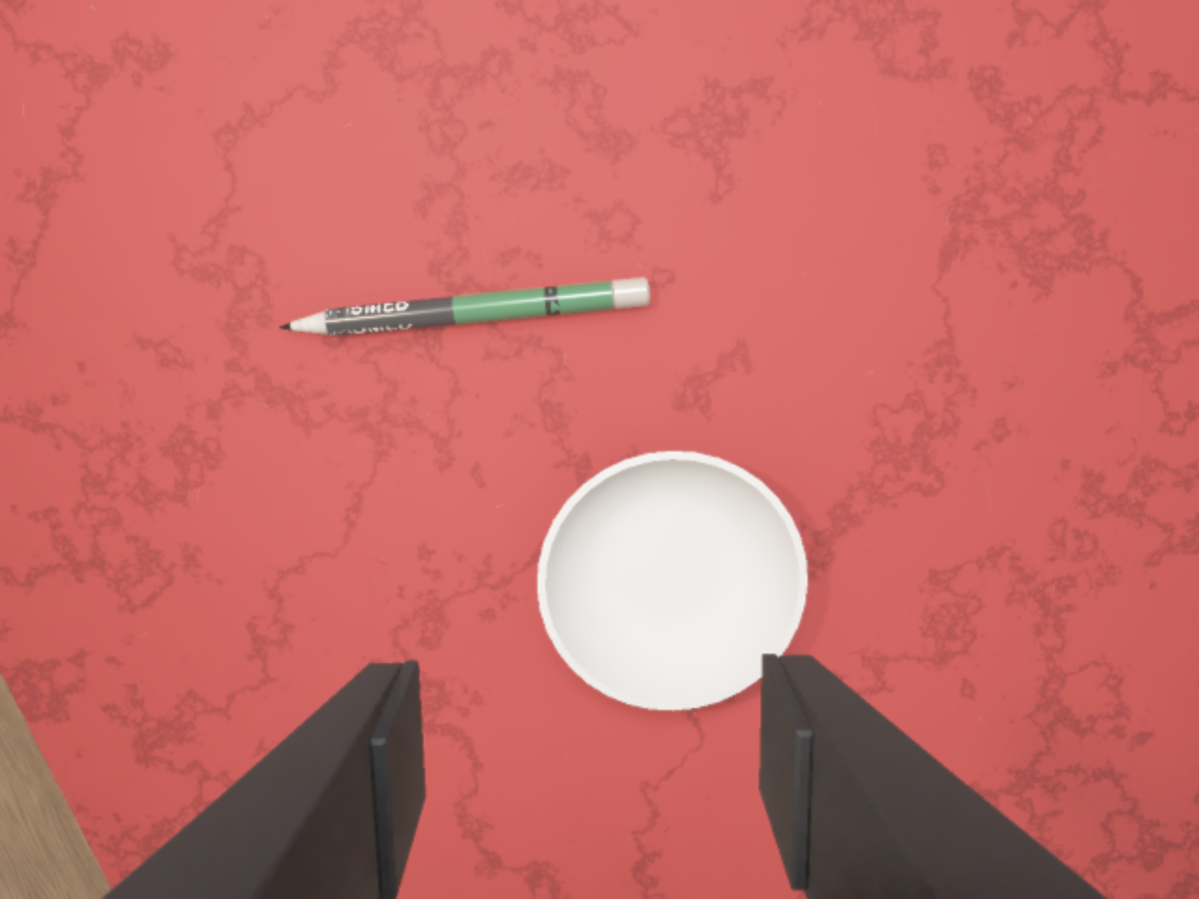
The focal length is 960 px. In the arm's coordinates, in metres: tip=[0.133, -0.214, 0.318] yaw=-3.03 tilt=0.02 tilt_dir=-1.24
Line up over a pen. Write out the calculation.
Pen: pixel (476, 308)
Going straight down, the gripper lands at: (590, 406)
Gap right in the picture ≈ -0.043 m
Gap up in the picture ≈ 0.039 m
Picture right, in the arm's axes = (cos(yaw), sin(yaw)) = (cos(-3.03), sin(-3.03)) = (-0.994, -0.111)
Picture up, in the arm's axes = (-sin(yaw), cos(yaw)) = (0.111, -0.994)
Move = gap right × picture right + gap up × picture up = -0.043 × (-0.994, -0.111) + 0.039 × (0.111, -0.994) = (0.047, -0.034) m
Target = tip + move = (0.133, -0.214) + (0.047, -0.034) = (0.180, -0.248) m
Length of the move = √(0.047² + (-0.034)²) = 0.058 m
Already lined up (within 0.02 m)? 0.058 ≥ 0.02, so no
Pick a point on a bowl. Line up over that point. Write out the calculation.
Bowl: pixel (671, 579)
Going straight down, the gripper lands at: (590, 406)
Gap right in the picture ≈ 0.032 m
Gap up in the picture ≈ -0.071 m
Picture right, in the arm's axes = (cos(yaw), sin(yaw)) = (cos(-3.03), sin(-3.03)) = (-0.994, -0.111)
Picture up, in the arm's axes = (-sin(yaw), cos(yaw)) = (0.111, -0.994)
Move = gap right × picture right + gap up × picture up = 0.032 × (-0.994, -0.111) + (-0.071) × (0.111, -0.994) = (-0.040, 0.067) m
Target = tip + move = (0.133, -0.214) + (-0.040, 0.067) = (0.093, -0.147) m
Length of the move = √((-0.040)² + 0.067²) = 0.078 m
Already lined up (within 0.02 m)? 0.078 ≥ 0.02, so no
